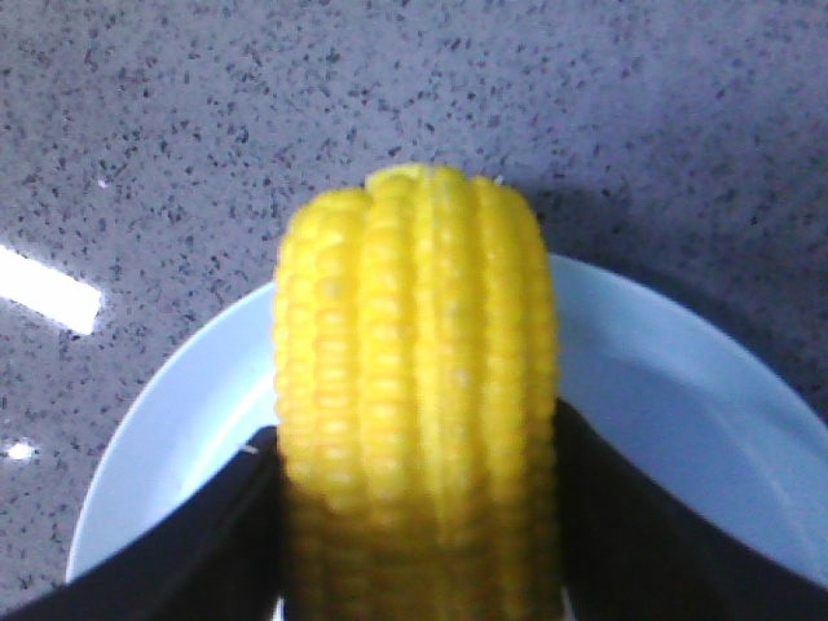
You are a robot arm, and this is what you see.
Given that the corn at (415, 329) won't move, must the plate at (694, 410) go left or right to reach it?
Left
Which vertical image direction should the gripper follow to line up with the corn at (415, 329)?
Up
